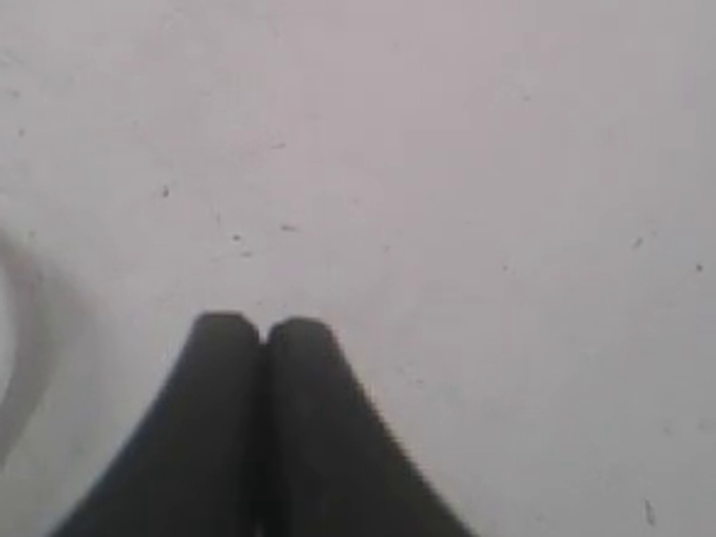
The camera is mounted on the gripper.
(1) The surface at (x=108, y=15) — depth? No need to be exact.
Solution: 26 cm
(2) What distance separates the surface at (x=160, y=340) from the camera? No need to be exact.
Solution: 27 cm
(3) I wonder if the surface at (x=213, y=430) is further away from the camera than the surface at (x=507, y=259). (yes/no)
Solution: no
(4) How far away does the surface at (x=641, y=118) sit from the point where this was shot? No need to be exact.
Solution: 28 cm
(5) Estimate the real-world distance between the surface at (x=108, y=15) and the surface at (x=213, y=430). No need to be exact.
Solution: 19 cm
